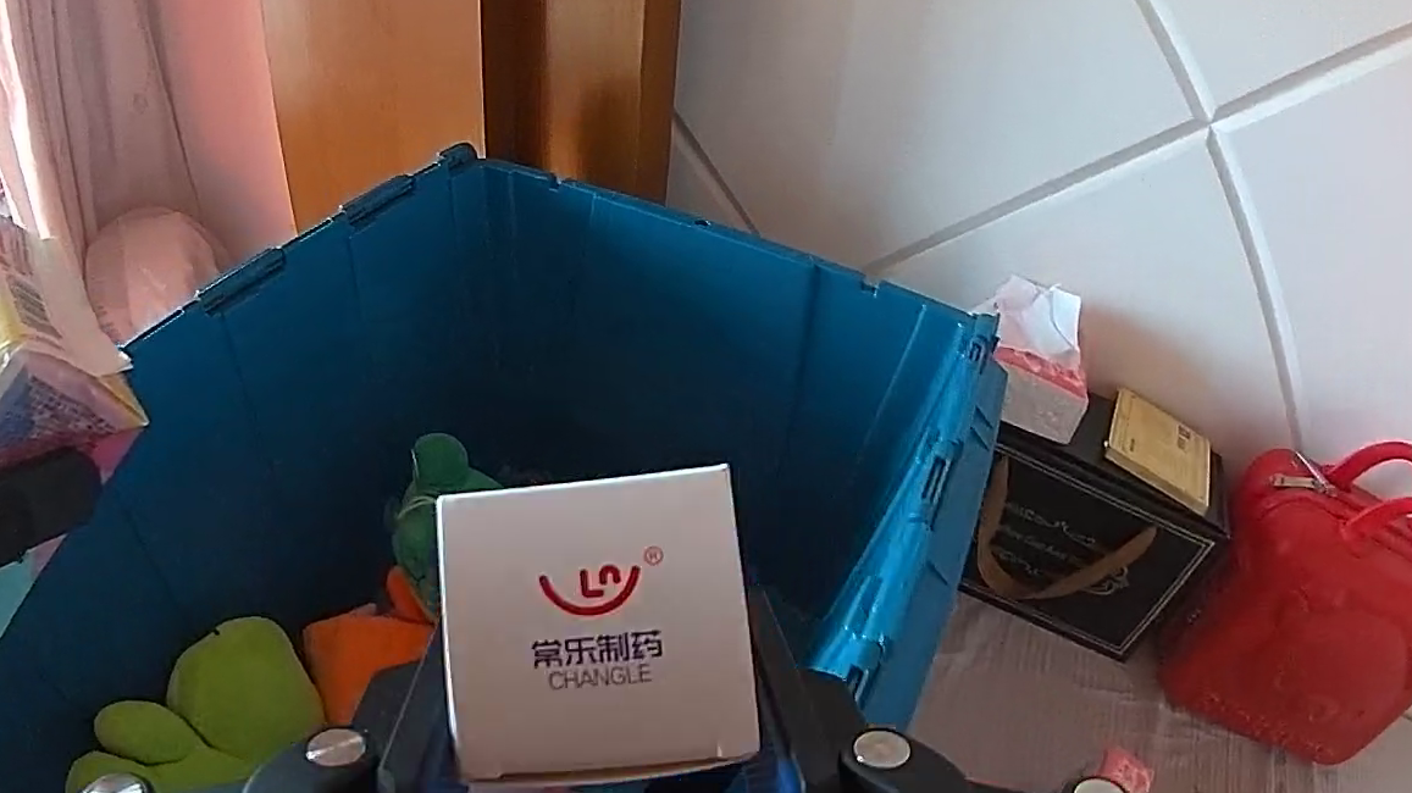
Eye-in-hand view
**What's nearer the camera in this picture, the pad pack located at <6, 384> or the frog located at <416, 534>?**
the pad pack

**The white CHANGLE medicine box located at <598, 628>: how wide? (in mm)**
~35 mm

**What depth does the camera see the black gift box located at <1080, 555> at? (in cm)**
~52 cm

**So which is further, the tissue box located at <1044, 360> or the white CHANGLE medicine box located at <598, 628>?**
the tissue box

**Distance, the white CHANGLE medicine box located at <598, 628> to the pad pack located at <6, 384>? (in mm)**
~118 mm

